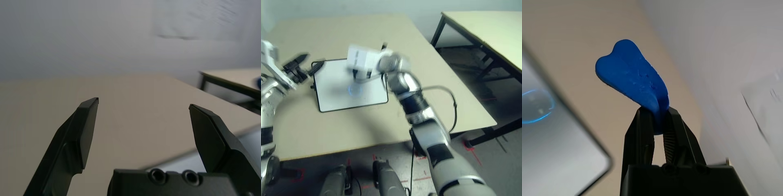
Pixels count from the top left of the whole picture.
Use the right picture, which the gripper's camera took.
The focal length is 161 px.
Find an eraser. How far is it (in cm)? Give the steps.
Location: (634, 79)
Opposite edges: (610, 54), (667, 111)
Apparent size = √((667 - 610)² + (111 - 54)²) = 81 px
True size ≈ 5.9 cm
Distance = focal length · true size / apparent size = 161 · 5.9 / 81 = 11.7 cm
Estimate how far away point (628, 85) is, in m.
0.11
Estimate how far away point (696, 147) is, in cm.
8.8
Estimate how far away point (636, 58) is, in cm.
11.9
